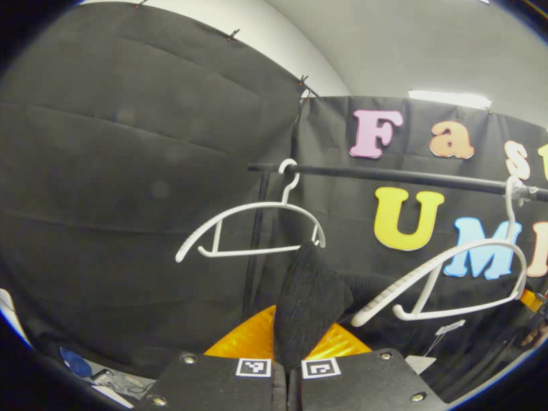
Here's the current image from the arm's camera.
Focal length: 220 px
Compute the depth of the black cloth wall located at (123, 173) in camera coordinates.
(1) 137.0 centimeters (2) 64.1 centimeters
2
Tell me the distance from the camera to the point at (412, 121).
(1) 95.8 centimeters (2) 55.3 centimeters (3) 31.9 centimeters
1
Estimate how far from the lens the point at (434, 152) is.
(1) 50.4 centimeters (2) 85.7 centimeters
2
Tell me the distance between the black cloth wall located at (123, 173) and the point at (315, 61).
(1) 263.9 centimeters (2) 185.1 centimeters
1
